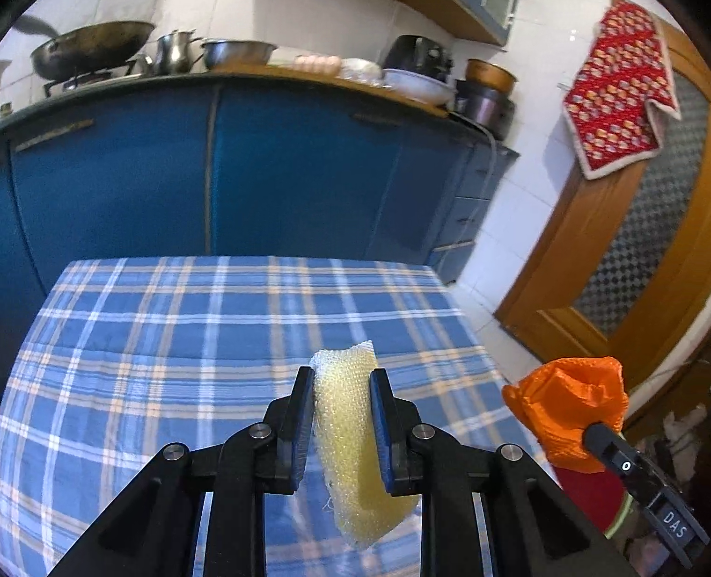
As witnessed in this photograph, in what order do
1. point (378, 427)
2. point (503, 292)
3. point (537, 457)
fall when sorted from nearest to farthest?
point (378, 427)
point (537, 457)
point (503, 292)

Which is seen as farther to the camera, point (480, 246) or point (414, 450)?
point (480, 246)

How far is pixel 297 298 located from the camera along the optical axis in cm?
32.4

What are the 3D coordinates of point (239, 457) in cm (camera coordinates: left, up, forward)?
(3.0, -4.4, 6.2)

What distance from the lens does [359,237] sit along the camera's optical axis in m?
0.814

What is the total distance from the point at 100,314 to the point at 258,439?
29.6 centimetres

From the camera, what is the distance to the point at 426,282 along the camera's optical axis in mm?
414

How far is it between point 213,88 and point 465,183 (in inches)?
35.49

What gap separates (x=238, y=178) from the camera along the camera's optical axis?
0.481 m

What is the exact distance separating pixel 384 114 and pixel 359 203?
24.2 centimetres

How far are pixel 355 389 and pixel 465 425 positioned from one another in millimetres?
188

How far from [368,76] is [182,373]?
2.357ft

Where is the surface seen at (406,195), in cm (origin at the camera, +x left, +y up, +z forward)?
(-15.3, 27.9, 82.4)

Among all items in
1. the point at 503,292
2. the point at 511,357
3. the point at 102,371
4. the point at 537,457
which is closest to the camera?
the point at 102,371

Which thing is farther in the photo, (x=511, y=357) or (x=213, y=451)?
(x=511, y=357)

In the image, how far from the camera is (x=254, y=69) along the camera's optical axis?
1.183ft

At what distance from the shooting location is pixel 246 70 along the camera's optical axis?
0.351m

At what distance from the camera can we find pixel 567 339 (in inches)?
41.30

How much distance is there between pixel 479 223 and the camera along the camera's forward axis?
128.2cm

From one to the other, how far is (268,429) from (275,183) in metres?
0.547

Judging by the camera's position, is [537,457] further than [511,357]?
No

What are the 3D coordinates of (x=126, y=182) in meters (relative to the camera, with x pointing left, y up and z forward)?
(0.372, 0.180, 0.340)

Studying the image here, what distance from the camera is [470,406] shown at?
0.840 ft
